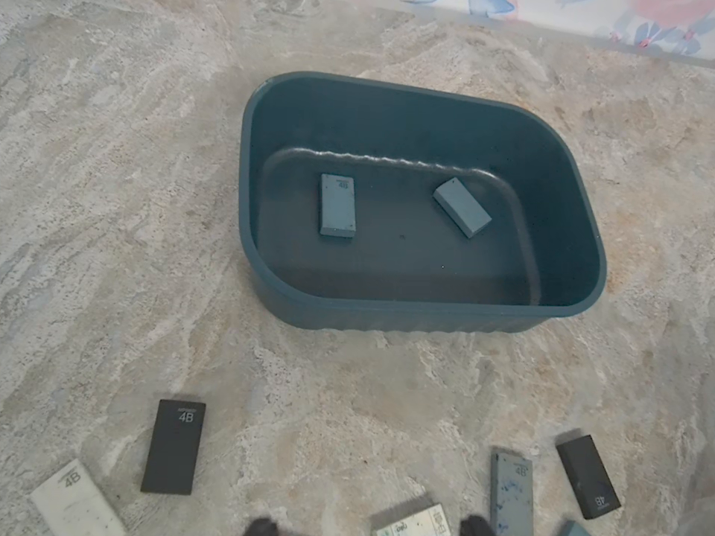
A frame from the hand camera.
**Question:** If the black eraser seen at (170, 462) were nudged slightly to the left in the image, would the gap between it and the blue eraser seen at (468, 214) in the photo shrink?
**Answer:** no

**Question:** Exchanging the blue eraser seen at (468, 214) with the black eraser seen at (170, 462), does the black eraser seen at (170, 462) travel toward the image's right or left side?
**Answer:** right

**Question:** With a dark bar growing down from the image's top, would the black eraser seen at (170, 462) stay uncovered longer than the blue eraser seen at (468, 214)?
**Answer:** yes

